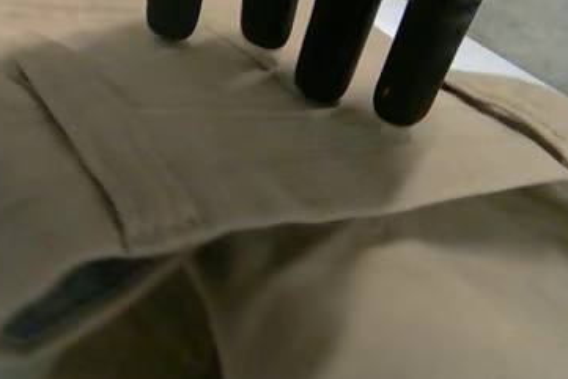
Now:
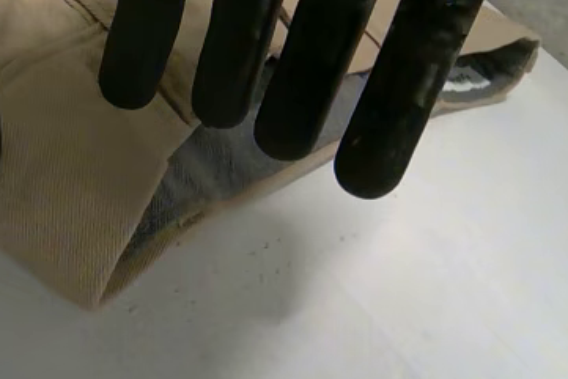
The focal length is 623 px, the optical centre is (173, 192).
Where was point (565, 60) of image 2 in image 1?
[486, 42]
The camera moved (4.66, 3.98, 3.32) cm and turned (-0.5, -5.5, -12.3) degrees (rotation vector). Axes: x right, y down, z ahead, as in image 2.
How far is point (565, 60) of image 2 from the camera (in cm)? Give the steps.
In image 1: (486, 42)
Lens distortion: small
Without the rotation = (486, 42) rotated by (0.5, 5.5, 12.3) degrees = (593, 108)
Parallax in y = 108 − 60 = 48 px
Pixels from centre = 108 − 192 = -84 px
Depth = (focal length × move down − pixels from centre × move ahead) / parallax = (623 × 3.98 − (-84) × 3.32) / 48 = (2479.54 − (-278.88)) / 48 = 2758.42 / 48 = 57.5 cm
